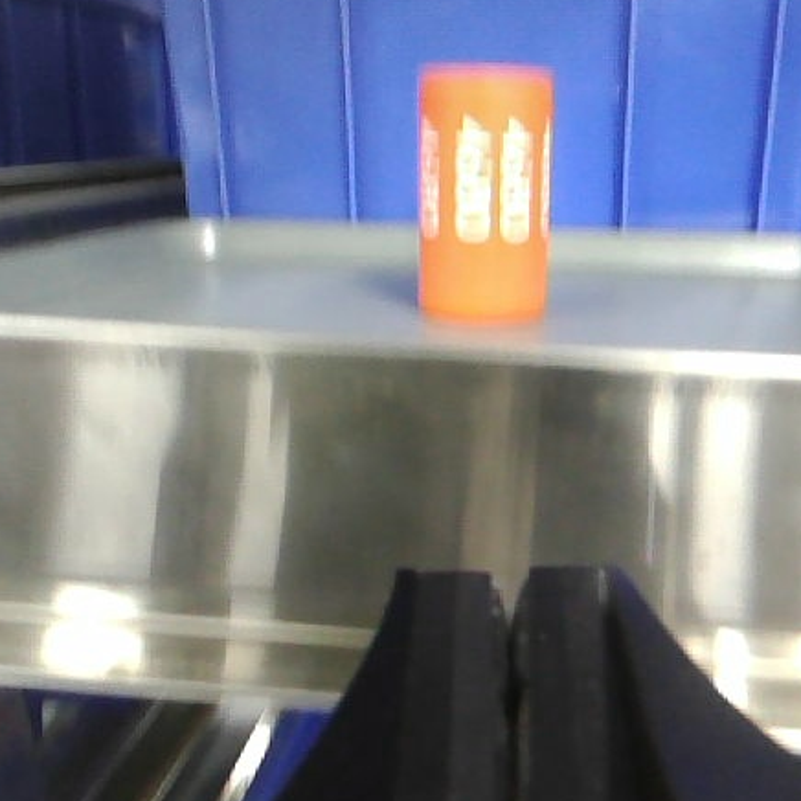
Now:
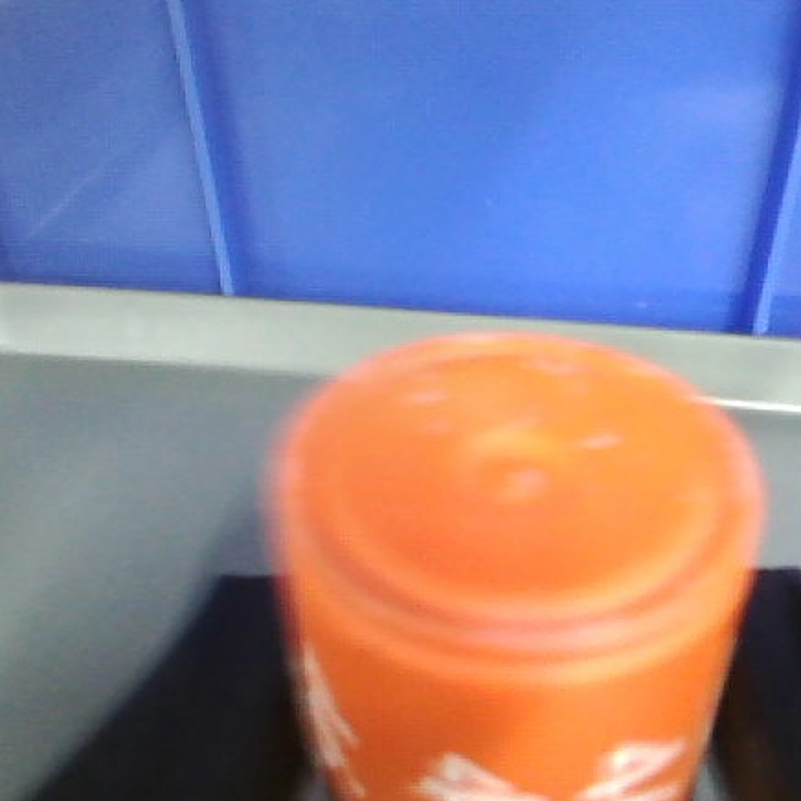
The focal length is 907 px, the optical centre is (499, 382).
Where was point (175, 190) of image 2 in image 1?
[329, 162]
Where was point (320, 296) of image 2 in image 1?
[397, 218]
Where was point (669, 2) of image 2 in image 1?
[559, 60]
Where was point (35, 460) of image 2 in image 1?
[264, 263]
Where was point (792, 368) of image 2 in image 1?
[640, 237]
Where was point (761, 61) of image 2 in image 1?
[604, 85]
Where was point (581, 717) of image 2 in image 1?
[493, 93]
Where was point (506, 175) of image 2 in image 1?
hidden
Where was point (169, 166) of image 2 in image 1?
[328, 150]
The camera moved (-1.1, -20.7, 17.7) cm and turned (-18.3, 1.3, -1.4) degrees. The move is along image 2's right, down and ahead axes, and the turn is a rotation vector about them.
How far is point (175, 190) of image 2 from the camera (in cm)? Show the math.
Match in image 1: (329, 162)
Lens distortion: small
Corrected for the turn = (329, 162) rotated by (18.3, -1.3, 1.4) degrees = (291, -191)
Disparity in y = -191 - 190 = -381 px
Pixels from centre = -191 - 382 = -573 px
Depth = (focal length * move down - pixels from centre * move ahead) / disparity = (907 * (-20.7) - (-573) * 17.7) / (-381) = (-18774.9 - (-10142.1)) / (-381) = -8632.8 / (-381) = 22.7 cm
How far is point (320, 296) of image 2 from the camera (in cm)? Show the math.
Match in image 1: (397, 218)
Lens distortion: small
Corrected for the turn = (397, 218) rotated by (18.3, -1.3, 1.4) degrees = (371, -116)
Disparity in y = -116 - 296 = -412 px
Pixels from centre = -116 - 382 = -498 px
Depth = (focal length * move down - pixels from centre * move ahead) / disparity = (907 * (-20.7) - (-498) * 17.7) / (-412) = (-18774.9 - (-8814.6)) / (-412) = -9960.3 / (-412) = 24.2 cm
